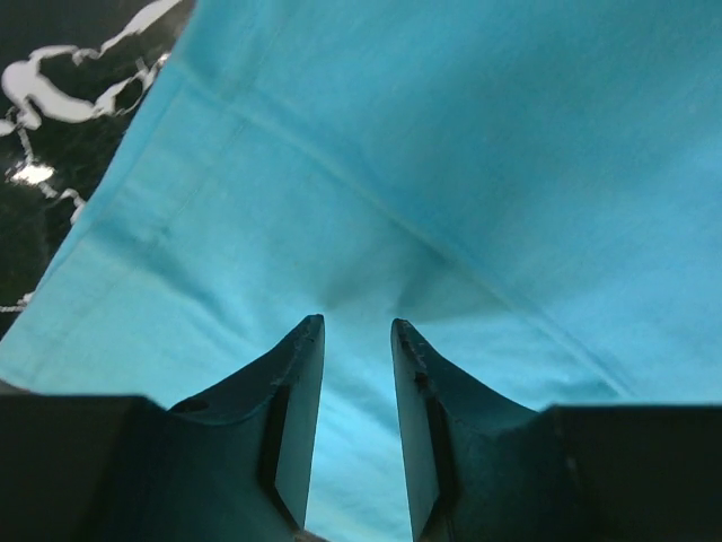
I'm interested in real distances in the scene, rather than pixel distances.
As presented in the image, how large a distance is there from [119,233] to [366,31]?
10.7cm

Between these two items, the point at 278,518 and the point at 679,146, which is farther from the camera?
the point at 679,146

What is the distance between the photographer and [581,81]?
10.8cm

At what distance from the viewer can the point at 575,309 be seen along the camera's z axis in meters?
0.15

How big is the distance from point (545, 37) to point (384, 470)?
0.636 ft

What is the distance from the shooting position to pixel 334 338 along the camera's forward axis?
0.17 m

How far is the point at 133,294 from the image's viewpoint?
0.17 metres

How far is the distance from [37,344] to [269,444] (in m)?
0.18

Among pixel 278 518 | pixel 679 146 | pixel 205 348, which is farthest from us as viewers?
pixel 205 348

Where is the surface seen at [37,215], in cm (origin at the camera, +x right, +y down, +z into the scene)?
(-11.4, -2.1, 15.2)

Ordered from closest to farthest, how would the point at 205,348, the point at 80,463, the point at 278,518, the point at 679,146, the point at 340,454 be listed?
the point at 80,463 < the point at 278,518 < the point at 679,146 < the point at 205,348 < the point at 340,454

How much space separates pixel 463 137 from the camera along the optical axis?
0.390ft

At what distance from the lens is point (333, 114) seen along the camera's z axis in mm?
120

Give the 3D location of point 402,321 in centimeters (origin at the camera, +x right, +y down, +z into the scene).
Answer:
(1.3, 1.5, 14.5)

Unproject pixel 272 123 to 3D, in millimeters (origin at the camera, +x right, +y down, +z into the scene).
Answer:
(-25, -42, 123)

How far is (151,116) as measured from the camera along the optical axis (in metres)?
0.13

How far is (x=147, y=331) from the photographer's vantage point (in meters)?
0.18

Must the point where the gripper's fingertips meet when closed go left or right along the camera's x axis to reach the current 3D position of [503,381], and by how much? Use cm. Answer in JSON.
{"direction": "right", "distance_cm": 5.7}

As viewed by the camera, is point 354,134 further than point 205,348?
No

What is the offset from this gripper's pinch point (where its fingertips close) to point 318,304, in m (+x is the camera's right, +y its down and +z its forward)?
(-0.014, -0.009, 0.011)

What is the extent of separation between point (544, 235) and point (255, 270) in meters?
0.10

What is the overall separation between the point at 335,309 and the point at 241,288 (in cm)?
3.5

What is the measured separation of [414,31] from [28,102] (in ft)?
0.37

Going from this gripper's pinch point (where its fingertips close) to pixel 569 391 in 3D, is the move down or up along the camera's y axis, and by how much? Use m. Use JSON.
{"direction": "down", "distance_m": 0.026}

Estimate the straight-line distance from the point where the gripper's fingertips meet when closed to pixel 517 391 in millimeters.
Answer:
72

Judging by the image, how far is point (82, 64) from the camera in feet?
0.39
